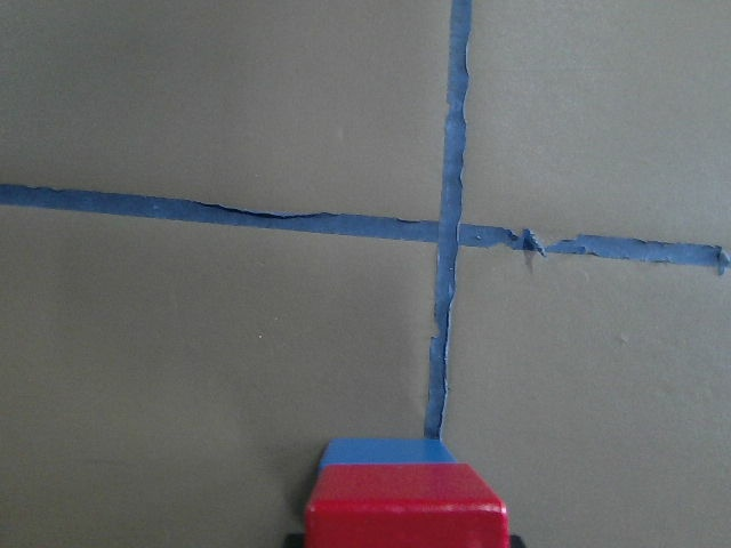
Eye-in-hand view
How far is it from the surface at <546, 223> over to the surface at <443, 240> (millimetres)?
48 millimetres

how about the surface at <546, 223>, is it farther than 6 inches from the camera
yes

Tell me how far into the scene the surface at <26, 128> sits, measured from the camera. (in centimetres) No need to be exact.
24 centimetres

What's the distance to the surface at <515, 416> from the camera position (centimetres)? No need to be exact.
23 centimetres

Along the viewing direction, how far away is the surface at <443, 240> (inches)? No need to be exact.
9 inches

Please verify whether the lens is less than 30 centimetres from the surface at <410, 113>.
yes

